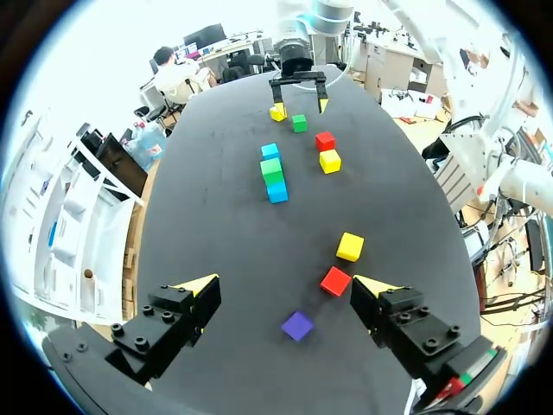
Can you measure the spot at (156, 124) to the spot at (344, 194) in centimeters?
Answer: I'd say 217.9 centimeters.
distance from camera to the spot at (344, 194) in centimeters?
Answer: Looks like 30.9 centimeters.
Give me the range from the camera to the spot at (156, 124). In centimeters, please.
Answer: 150.7 centimeters, roughly.
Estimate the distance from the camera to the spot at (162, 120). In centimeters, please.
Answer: 177.0 centimeters.
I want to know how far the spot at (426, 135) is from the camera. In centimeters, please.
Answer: Its depth is about 138.2 centimeters.
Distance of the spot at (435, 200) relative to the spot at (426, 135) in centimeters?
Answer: That's roughly 182.5 centimeters.
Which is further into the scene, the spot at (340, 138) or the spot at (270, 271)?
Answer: the spot at (340, 138)
